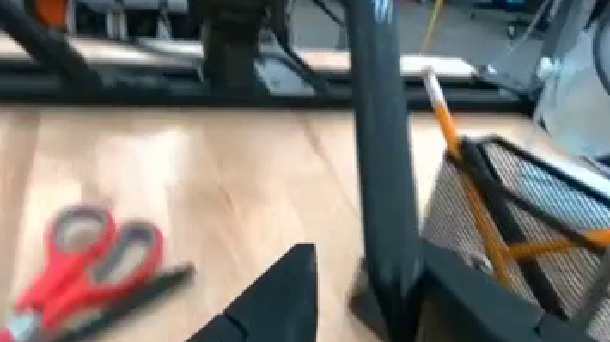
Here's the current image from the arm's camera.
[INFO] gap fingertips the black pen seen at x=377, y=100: 0.03 m
